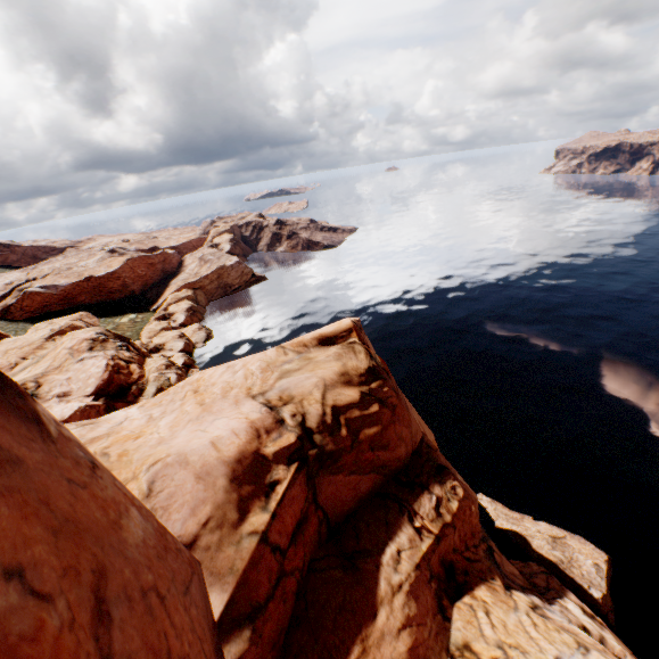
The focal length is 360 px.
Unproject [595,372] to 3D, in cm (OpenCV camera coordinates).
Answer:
(3187, 522, 4237)

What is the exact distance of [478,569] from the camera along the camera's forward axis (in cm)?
1373

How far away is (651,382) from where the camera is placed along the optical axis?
39.3m

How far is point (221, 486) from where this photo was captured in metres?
11.5

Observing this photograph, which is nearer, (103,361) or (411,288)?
(103,361)

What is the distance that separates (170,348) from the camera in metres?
61.5

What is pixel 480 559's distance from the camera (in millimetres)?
14166

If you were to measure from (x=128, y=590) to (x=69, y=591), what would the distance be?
0.99m

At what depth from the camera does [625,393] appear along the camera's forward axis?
38.6 metres

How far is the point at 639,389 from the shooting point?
3873 cm

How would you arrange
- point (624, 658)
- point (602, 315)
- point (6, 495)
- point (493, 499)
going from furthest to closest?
1. point (602, 315)
2. point (493, 499)
3. point (624, 658)
4. point (6, 495)

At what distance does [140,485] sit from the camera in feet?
35.6

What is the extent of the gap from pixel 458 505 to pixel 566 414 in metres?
30.1

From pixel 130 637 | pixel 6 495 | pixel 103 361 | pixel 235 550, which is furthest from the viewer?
pixel 103 361

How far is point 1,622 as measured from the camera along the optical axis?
228 cm

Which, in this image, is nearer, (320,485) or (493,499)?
(320,485)

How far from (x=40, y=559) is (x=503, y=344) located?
55102mm

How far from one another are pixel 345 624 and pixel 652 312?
63741 mm

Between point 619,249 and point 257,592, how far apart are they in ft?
312

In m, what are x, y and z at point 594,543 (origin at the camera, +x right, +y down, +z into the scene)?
(19.45, 15.70, 25.97)

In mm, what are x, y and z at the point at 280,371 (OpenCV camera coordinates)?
(-2239, 1967, 16956)

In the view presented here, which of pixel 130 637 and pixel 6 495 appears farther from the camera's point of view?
pixel 130 637

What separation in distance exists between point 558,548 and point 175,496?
26905 mm
